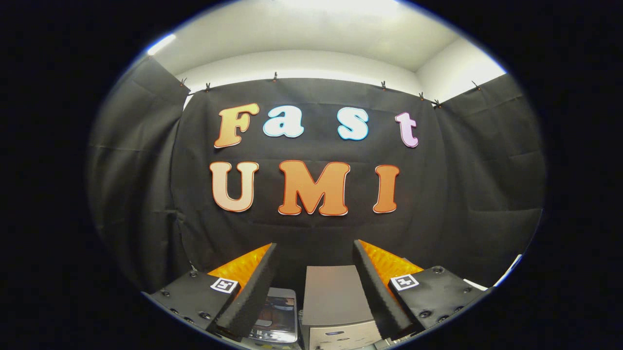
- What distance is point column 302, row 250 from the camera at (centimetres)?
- 80.8 centimetres
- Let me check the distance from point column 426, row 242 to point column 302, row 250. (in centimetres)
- 88.7 centimetres
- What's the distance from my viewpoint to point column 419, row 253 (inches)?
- 32.4 inches
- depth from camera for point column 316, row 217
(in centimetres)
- 82.3 centimetres
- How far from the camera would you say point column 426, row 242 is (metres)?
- 0.829 metres
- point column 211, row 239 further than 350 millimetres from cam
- yes
